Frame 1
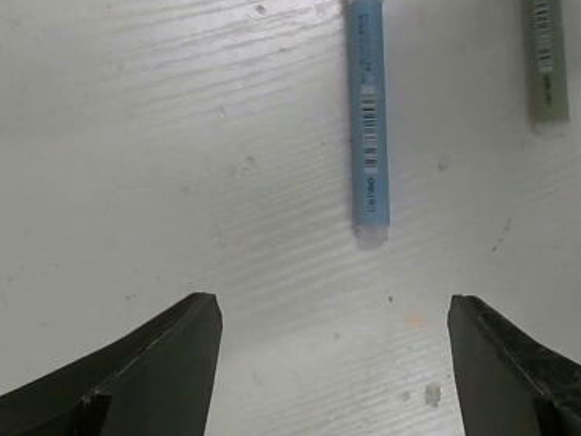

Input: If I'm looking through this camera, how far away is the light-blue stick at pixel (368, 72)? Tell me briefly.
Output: 21 cm.
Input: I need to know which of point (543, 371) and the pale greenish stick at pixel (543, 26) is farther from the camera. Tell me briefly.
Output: The pale greenish stick at pixel (543, 26), I'd say.
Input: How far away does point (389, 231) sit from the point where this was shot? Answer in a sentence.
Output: I'd estimate 22 cm.
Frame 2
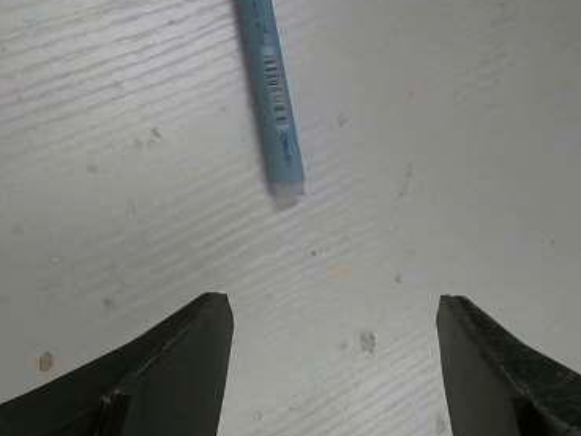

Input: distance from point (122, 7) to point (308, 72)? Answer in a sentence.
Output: My estimate is 7 cm.
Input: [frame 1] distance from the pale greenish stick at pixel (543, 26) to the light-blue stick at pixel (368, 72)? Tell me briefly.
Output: About 7 cm apart.
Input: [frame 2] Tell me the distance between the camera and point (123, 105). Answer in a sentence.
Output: That's 21 cm.
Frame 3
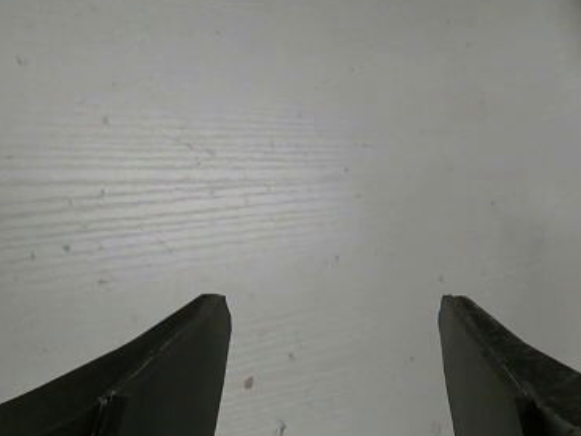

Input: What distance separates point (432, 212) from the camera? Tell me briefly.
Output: 36 cm, roughly.
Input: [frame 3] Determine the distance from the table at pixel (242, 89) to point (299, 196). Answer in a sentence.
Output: It's about 6 cm.
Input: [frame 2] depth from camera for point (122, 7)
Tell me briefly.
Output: Depth: 21 cm.
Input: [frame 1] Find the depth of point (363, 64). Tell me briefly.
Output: 21 cm or so.
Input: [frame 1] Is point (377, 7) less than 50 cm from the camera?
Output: Yes
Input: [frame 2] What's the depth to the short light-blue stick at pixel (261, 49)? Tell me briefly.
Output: Approximately 22 cm.
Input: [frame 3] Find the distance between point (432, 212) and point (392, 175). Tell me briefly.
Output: Straight line: 3 cm.
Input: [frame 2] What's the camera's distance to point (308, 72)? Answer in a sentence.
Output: Its depth is about 23 cm.
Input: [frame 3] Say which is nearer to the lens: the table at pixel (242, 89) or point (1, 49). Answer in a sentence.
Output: Pretty sure it's point (1, 49).
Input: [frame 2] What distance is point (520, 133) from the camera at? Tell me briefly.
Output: Close to 26 cm.
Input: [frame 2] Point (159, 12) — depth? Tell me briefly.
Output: Estimated at 21 cm.
